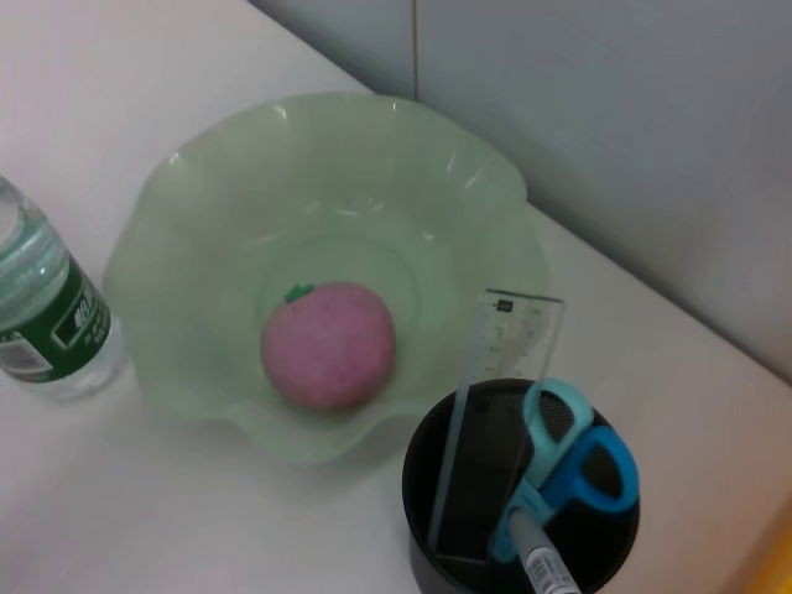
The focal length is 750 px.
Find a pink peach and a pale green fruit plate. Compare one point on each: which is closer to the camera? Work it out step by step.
Pink peach: pixel (328, 345), depth ≈ 34.7 cm
Pale green fruit plate: pixel (187, 223), depth ≈ 40.5 cm
Depths: 34.7 < 40.5
Closer: pink peach
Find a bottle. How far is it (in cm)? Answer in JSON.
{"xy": [37, 311], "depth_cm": 32.9}
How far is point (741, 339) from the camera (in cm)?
41.5
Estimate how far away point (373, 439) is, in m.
0.379
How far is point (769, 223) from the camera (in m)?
0.353
